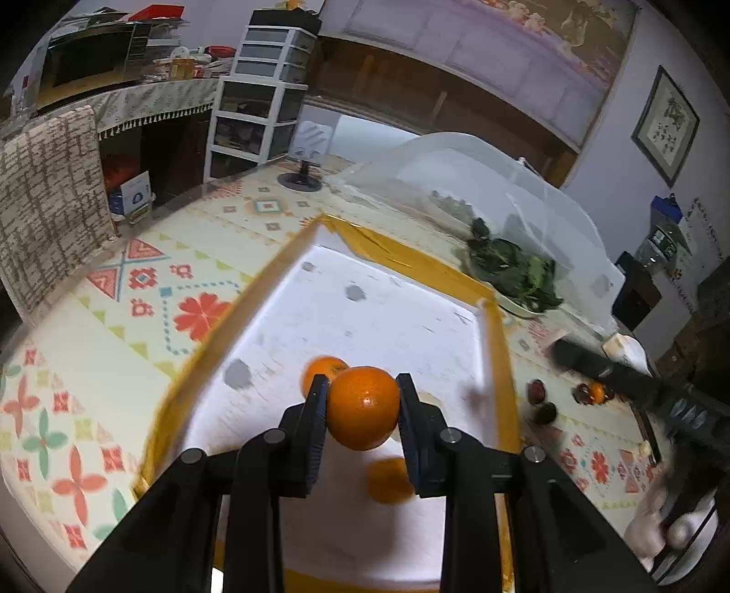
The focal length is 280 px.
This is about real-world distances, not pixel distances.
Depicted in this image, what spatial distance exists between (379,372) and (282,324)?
0.468 feet

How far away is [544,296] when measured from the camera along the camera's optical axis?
377mm

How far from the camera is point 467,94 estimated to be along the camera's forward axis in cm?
106.9

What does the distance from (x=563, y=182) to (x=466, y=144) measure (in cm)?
115.1

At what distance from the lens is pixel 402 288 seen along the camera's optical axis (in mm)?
323

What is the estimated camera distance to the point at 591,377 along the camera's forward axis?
11.2 cm

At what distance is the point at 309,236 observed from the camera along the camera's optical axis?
11.61 inches

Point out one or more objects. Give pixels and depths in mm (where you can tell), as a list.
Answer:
- mesh food cover (479, 183)
- small orange (596, 392): 293 mm

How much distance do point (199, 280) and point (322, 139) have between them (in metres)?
0.315

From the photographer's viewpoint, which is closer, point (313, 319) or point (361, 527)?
point (361, 527)

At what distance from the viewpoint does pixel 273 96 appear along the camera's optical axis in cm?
97.0

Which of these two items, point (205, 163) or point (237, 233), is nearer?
point (237, 233)

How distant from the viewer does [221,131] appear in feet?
3.657

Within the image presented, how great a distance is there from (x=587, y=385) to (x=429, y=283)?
0.991ft

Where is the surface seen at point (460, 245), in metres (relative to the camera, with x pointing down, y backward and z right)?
(-0.119, -0.487, 0.181)

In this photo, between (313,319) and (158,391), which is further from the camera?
(313,319)

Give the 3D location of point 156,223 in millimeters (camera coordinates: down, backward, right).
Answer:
(-105, -263, -252)

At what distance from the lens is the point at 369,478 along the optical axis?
14.9 centimetres
